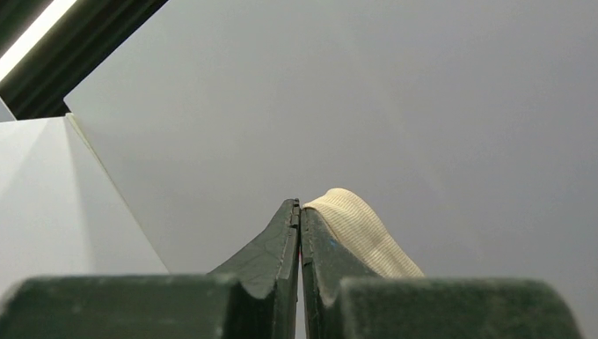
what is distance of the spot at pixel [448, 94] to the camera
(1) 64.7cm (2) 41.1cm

(2)

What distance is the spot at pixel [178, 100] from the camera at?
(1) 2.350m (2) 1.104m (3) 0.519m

(3)

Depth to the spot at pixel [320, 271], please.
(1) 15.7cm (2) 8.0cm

(2)

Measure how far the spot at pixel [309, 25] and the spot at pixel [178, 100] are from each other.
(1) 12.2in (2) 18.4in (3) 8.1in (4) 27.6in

(3)

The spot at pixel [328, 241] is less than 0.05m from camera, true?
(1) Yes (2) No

(2)

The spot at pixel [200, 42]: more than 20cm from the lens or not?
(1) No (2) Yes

(2)

